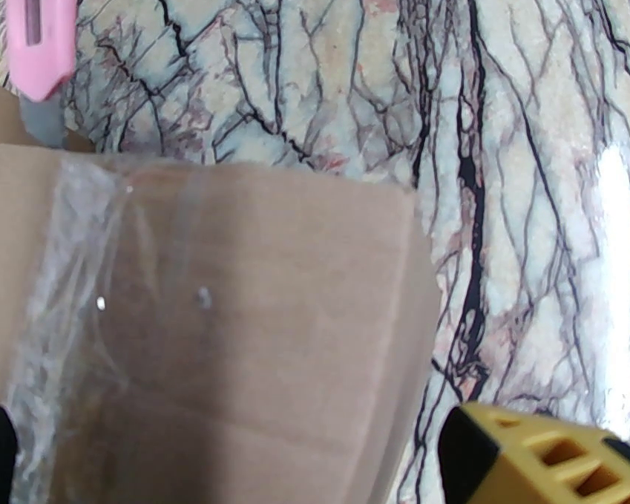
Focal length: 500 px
**Question:** quick q: point (151, 228) under 5 cm from the cam?
**Answer:** No

**Question:** distance camera point (565, 467)
Answer in centimeters. Just the number.
**Answer:** 7.0

**Question:** please estimate depth for point (450, 306)
Answer in centimeters. Just the number.
**Answer:** 24.9

**Question:** How far is point (468, 170) from where the picture was taken? Answer in centimeters. Just the number.
**Answer:** 25.9

**Question:** For this image, determine the depth of point (621, 84). Answer in centimeters. Just the number.
**Answer:** 24.0

**Question:** depth from camera for point (464, 135)
Answer in centimeters. Just the number.
**Answer:** 26.3

**Question:** Any idea how far point (450, 306) is from point (621, 84)? Answer in centimeters. Just the number.
**Answer:** 17.2

**Question:** how far away is point (450, 174) from the camera in this shot
Answer in centimeters. Just the number.
**Answer:** 26.1

